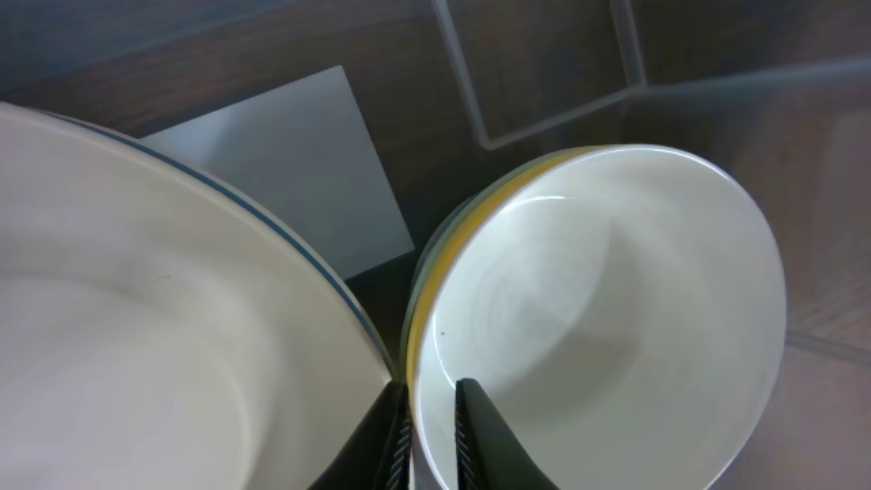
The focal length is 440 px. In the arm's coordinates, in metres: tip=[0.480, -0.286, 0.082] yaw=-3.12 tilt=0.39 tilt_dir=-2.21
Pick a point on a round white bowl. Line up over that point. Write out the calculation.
Round white bowl: at (598, 300)
Going straight down, the gripper lands at: (384, 301)
Error right in the image ≈ 0.076 m
Error up in the image ≈ 0.003 m
Image right, in the arm's axes = (cos(yaw), sin(yaw)) = (cos(-3.12), sin(-3.12)) = (-1.000, -0.022)
Image up, in the arm's axes = (-sin(yaw), cos(yaw)) = (0.022, -1.000)
Move = error right × image right + error up × image up = 0.076 × (-1.000, -0.022) + 0.003 × (0.022, -1.000) = (-0.076, -0.005) m
Goal = tip + move = (0.480, -0.286) + (-0.076, -0.005) = (0.404, -0.291) m
Length of the move = √((-0.076)² + (-0.005)²) = 0.076 m
Lined up to begin with (within 0.02 m)? 0.076 ≥ 0.02, so no
